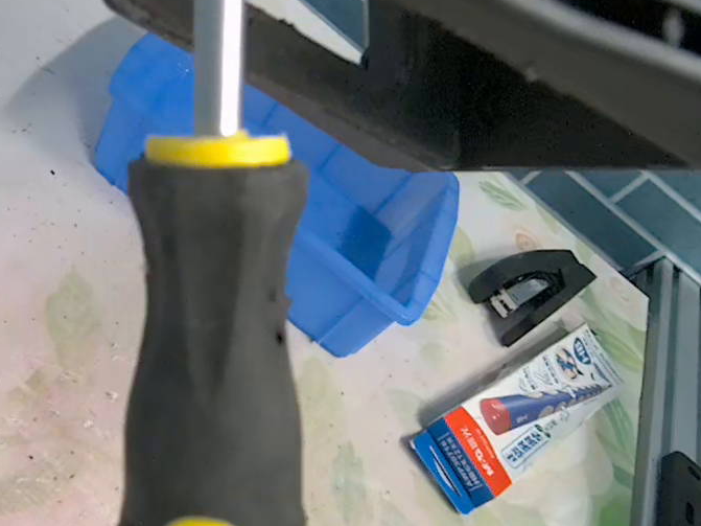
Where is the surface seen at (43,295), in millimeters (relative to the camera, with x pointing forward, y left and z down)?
(316, 149, 15)

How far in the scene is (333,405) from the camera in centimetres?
39.0

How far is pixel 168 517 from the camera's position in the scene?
0.230 feet

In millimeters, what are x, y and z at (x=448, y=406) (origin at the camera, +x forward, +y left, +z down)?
(445, -53, 81)

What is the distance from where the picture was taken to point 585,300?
0.594m

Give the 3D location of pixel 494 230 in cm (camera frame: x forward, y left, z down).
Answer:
(57.0, -10.2, -2.2)

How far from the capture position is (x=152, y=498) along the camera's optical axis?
0.233 feet

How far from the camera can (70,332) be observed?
12.43 inches

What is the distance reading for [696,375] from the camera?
61.7 centimetres

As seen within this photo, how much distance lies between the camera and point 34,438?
11.11 inches

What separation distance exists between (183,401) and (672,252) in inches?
27.06

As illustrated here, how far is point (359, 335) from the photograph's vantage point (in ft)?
1.290

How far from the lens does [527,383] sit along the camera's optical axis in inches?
18.61
